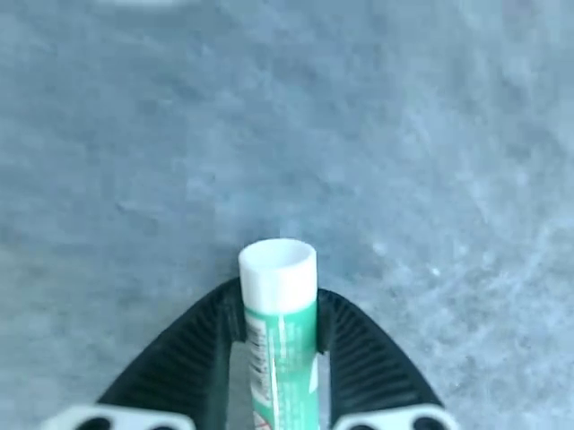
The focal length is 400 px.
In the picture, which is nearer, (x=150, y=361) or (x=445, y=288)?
(x=150, y=361)

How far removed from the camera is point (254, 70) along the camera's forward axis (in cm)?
10.6

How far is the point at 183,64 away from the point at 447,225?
8.6 centimetres

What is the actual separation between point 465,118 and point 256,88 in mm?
57

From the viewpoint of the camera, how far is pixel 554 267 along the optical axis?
4.82 inches

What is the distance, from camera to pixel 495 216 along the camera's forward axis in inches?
4.63

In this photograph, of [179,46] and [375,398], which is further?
[179,46]

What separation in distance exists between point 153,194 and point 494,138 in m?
0.10

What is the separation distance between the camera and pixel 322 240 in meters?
0.12

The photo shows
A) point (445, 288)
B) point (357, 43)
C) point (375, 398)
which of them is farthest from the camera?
point (445, 288)

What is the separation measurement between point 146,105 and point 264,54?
3.4 cm

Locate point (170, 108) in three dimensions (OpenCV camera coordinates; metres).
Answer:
(-0.034, -0.029, 0.109)

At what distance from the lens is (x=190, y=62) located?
4.16 inches

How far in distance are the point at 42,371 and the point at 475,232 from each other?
0.477ft

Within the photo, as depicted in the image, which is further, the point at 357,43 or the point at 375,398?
the point at 357,43

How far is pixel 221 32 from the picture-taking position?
0.339ft

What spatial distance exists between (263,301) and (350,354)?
0.03 metres

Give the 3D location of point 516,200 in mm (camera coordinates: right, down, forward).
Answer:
(63, -4, 116)

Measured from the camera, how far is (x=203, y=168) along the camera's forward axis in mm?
114

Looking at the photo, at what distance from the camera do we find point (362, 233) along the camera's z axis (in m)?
0.12

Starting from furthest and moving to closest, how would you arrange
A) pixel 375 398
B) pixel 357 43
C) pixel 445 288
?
pixel 445 288 → pixel 357 43 → pixel 375 398

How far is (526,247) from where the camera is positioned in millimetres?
121

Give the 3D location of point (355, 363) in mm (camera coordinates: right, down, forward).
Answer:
(13, 33, 91)
